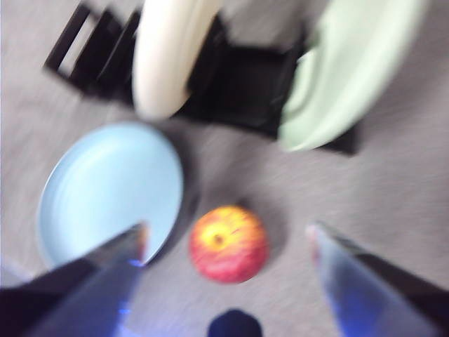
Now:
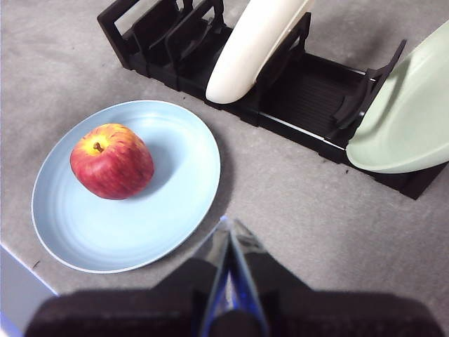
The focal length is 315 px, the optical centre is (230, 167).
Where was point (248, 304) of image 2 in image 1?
on the gripper
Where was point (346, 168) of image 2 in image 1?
hidden
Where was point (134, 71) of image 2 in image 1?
[94, 99]
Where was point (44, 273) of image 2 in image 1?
hidden
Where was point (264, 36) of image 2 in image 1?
[166, 62]
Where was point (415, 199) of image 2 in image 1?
[354, 156]
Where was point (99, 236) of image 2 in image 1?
hidden
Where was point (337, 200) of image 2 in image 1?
[287, 174]
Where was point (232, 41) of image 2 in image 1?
[139, 75]
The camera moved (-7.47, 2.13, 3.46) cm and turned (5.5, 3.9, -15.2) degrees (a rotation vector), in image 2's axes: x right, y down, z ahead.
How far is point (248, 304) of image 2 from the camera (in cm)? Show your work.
Match in image 1: it moves with the camera, so can't triangulate
Estimated depth ≈ 8.8 cm
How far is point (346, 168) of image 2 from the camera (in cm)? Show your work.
Match in image 1: hidden, so can't triangulate
Estimated depth ≈ 32.7 cm
